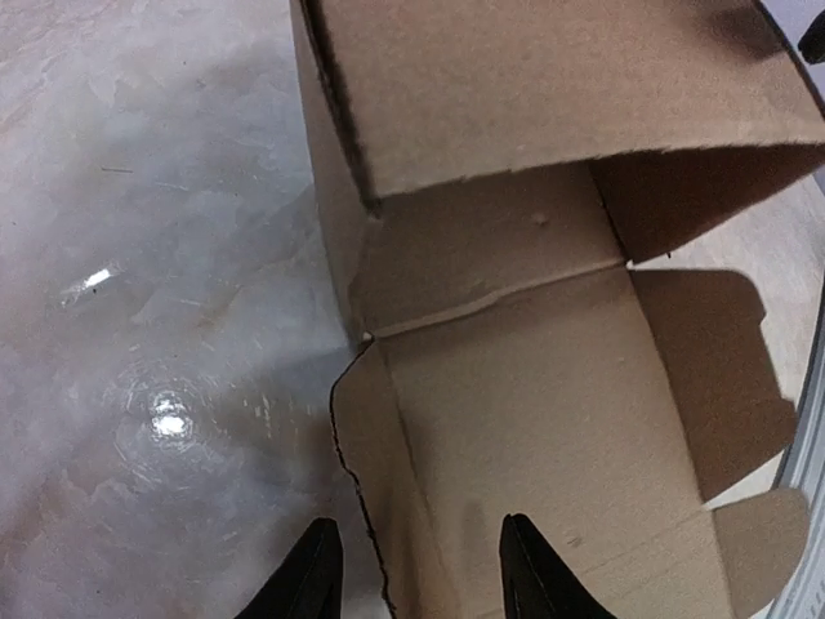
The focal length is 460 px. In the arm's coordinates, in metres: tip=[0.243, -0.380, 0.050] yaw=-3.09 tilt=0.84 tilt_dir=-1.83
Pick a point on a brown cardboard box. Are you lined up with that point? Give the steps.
Brown cardboard box: pixel (508, 148)
Where the gripper would land if lowered vertically: (376, 517)
Error right in the picture ≈ -0.008 m (measured in the arm's xy plane; from this camera angle, the point appears right of the landing spot)
Error up in the picture ≈ 0.053 m
Picture right, in the arm's axes = (cos(yaw), sin(yaw)) = (cos(-3.09), sin(-3.09)) = (-0.999, -0.052)
Picture up, in the arm's axes = (-sin(yaw), cos(yaw)) = (0.052, -0.999)
Move = error right * picture right + error up * picture up = -0.008 * (-0.999, -0.052) + 0.053 * (0.052, -0.999) = (0.011, -0.053) m
Target = tip + move = (0.243, -0.380) + (0.011, -0.053) = (0.254, -0.433) m
Distance to move = sqrt(0.011^2 + (-0.053)^2) = 0.054 m
Lined up (within 0.02 m)? 0.054 >= 0.02, so no
